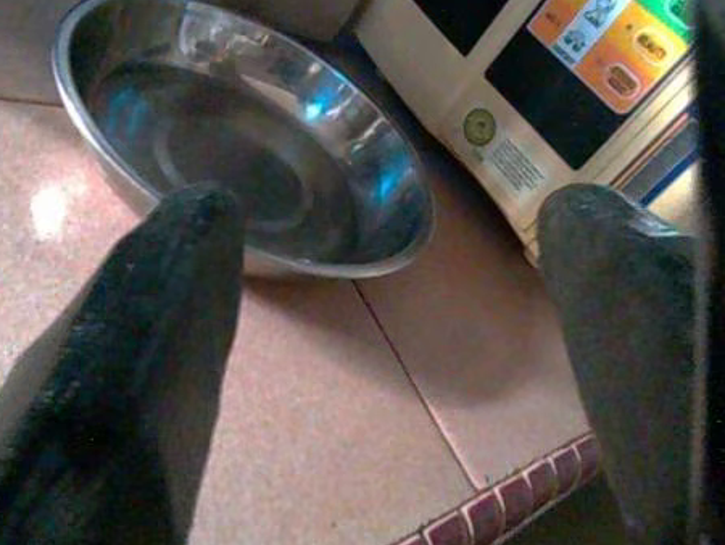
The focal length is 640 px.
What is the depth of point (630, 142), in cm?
28.2
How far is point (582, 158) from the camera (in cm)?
29.6
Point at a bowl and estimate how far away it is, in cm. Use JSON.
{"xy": [244, 133], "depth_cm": 29.5}
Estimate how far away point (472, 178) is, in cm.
37.3
